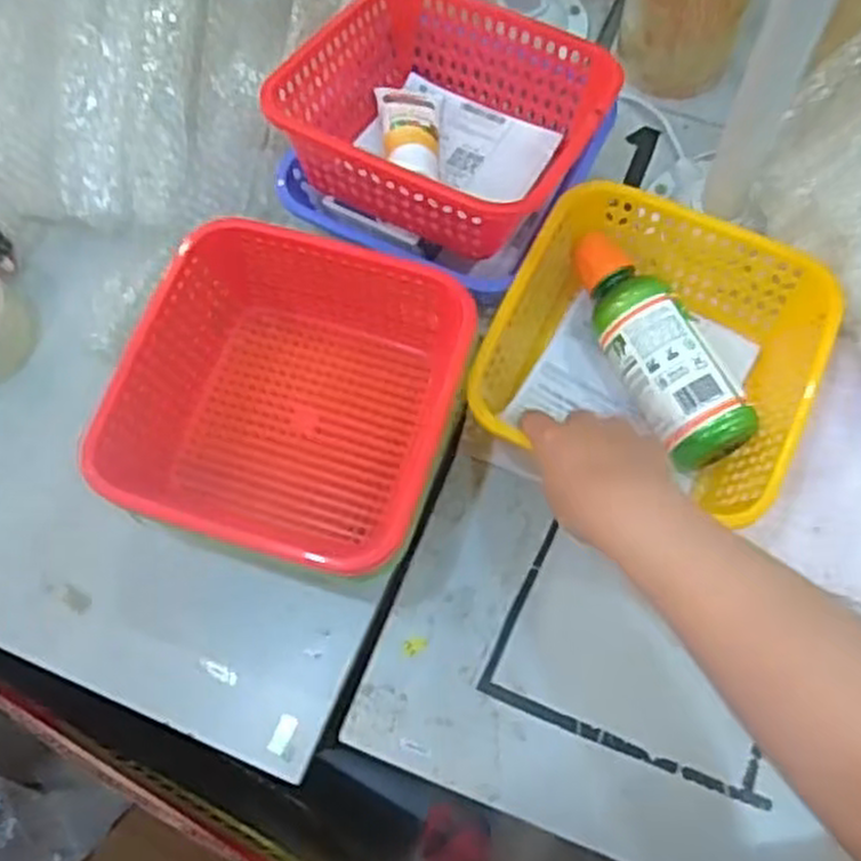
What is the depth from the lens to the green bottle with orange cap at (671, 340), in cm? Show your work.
Edge pixels: (579, 241), (730, 455)
Actual size across the view ~ 19.7 cm
Size in pixels = sqrt((730 - 579)**2 + (455 - 241)**2) = 262 px
Focal length ~ 850 px
Distance = focal length * actual size / size in pixels = 850 * 19.7 / 262 = 63.9 cm
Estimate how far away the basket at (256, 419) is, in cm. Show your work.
Edge pixels: (126, 344), (442, 448)
Actual size across the view ~ 24.7 cm
Size in pixels = sqrt((442 - 126)**2 + (448 - 344)**2) = 333 px
Distance = focal length * actual size / size in pixels = 850 * 24.7 / 333 = 63.0 cm
